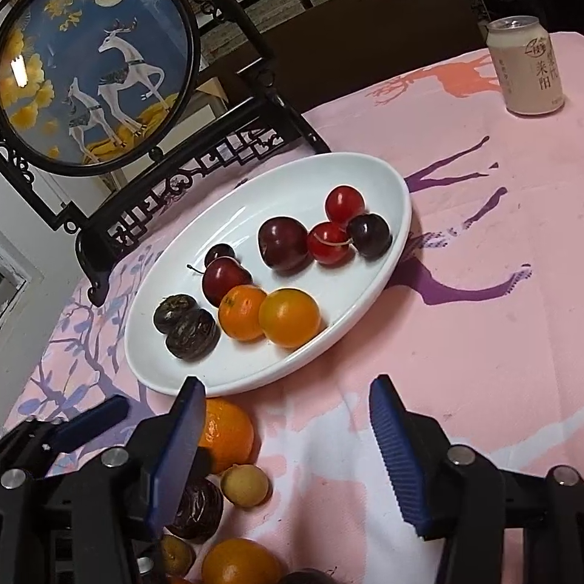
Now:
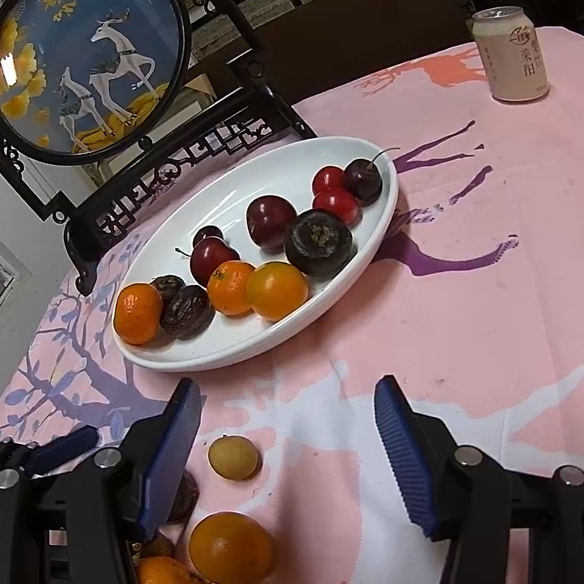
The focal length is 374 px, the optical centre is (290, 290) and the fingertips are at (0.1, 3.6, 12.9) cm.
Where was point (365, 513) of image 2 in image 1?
[370, 543]
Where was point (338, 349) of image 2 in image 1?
[349, 379]
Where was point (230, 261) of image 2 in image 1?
[241, 286]
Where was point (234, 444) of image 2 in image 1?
[245, 473]
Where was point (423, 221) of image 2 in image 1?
[436, 245]
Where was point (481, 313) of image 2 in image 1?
[492, 347]
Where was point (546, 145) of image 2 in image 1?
[562, 164]
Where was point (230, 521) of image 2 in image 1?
[240, 548]
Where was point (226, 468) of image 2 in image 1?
[237, 496]
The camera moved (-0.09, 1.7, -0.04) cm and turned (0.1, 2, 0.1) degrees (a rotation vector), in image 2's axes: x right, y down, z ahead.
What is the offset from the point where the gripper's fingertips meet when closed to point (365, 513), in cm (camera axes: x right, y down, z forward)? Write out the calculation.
In image 1: (370, 543)
Lens distortion: too large to triangulate
Depth by eye ~ 13.6 cm
Right of the camera ~ 3.2 cm
Down from the camera ~ 9.5 cm
From the fingertips = (right, down, depth) - fingertips = (3.2, 9.5, 13.6) - (0.1, 3.6, 12.9) = (3.1, 5.9, 0.7) cm
Would the fingertips close on that exact spot? no
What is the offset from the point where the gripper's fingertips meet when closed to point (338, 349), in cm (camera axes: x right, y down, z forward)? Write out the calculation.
In image 1: (349, 379)
Lens distortion: too large to triangulate
Depth by eye ~ 20.4 cm
Right of the camera = (x - centre x) * depth / focal length = (338 - 290) * 20.4 / 374 = 2.6 cm
Down from the camera = (y - centre y) * depth / focal length = (349 - 290) * 20.4 / 374 = 3.2 cm
From the fingertips = (right, down, depth) - fingertips = (2.6, 3.2, 20.4) - (0.1, 3.6, 12.9) = (2.5, -0.4, 7.5) cm
Would the fingertips close on that exact spot? no
